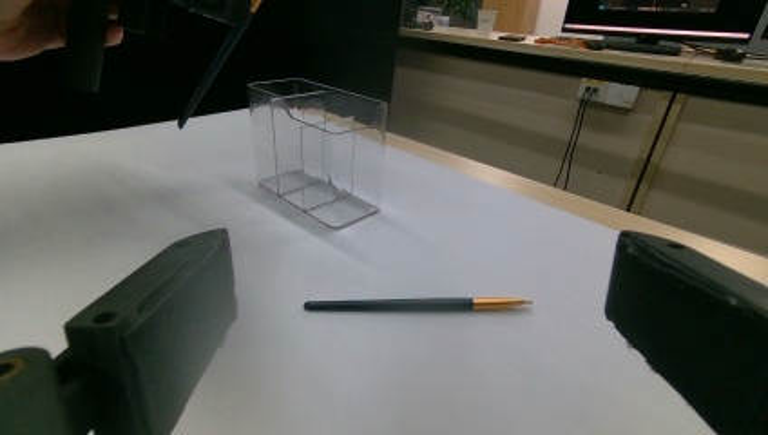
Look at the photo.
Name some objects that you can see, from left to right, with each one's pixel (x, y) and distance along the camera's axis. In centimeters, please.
- clear plastic organizer: [319, 147], 31.1 cm
- white power socket: [607, 93], 128.1 cm
- black keyboard: [609, 44], 140.7 cm

